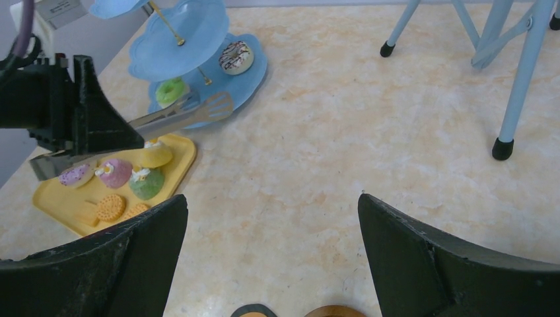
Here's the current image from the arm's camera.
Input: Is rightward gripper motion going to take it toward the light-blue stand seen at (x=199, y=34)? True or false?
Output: False.
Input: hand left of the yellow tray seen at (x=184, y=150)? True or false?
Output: False.
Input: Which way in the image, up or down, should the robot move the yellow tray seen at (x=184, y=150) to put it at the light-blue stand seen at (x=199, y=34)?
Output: up
